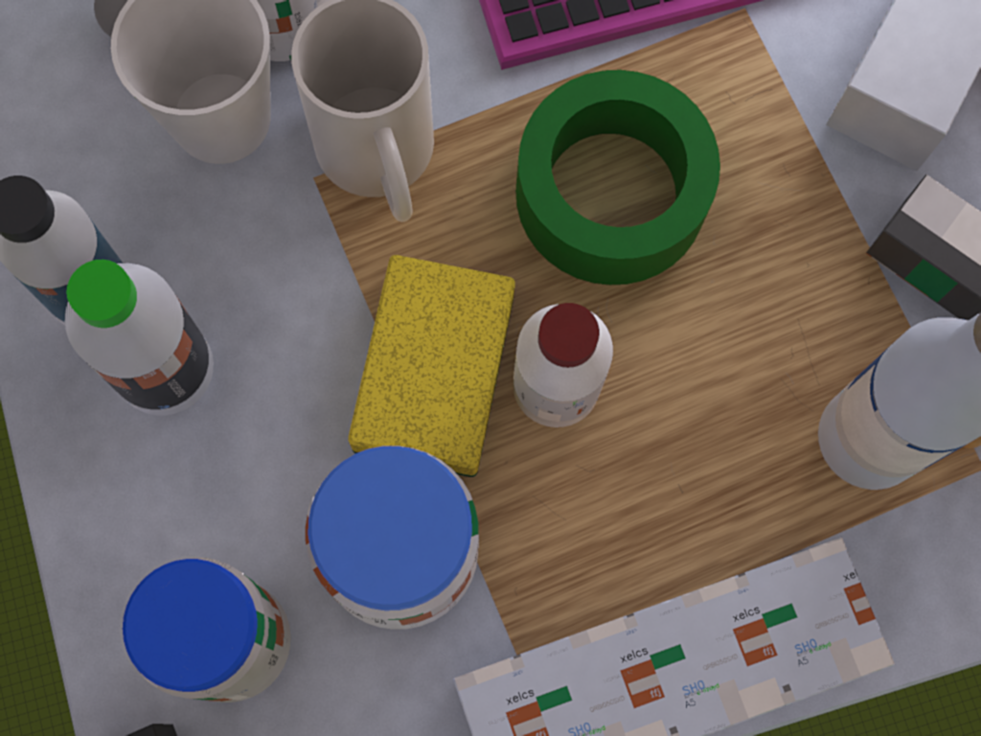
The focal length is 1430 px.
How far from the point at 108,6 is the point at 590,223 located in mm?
307

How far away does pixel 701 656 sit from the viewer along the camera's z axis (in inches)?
28.01

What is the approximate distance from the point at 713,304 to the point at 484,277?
0.136m

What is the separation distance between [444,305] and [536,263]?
0.070 metres

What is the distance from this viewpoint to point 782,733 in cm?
160.9

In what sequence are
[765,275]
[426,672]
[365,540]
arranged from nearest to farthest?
[365,540] < [426,672] < [765,275]

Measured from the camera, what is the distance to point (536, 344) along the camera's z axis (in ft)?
2.372

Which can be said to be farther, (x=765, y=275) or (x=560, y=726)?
(x=765, y=275)

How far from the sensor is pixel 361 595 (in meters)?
0.686

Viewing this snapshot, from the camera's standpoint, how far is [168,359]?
0.725 metres

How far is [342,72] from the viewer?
0.823 m

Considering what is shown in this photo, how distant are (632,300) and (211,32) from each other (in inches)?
11.22

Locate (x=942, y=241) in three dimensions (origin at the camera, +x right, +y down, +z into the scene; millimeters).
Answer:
(251, -70, 797)

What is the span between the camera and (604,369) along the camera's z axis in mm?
733

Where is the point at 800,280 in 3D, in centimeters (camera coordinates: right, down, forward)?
(18.0, -5.1, 83.1)

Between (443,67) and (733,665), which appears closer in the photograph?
(733,665)

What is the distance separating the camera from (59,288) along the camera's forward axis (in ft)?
2.427
